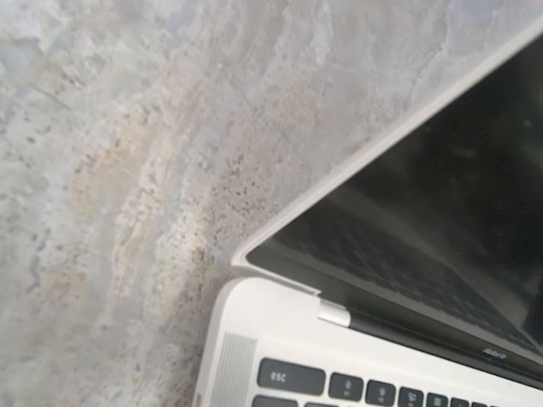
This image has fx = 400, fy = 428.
Answer this for the image: the spot at column 123, row 113 closer to the camera than the spot at column 371, row 360? Write 1 for yes and 0 for no. -> 1
Answer this for the image: the spot at column 297, row 103 closer to the camera than the spot at column 166, row 169? Write 1 for yes and 0 for no. -> 0
From this vantage point, how far off is the spot at column 116, row 294? -> 8.8 centimeters
Is the spot at column 111, row 53 less than 7 centimeters away from where the picture was taken? Write 1 for yes and 0 for no. -> 0
What distance separates the spot at column 162, row 253 from the camera? -> 9.6 centimeters
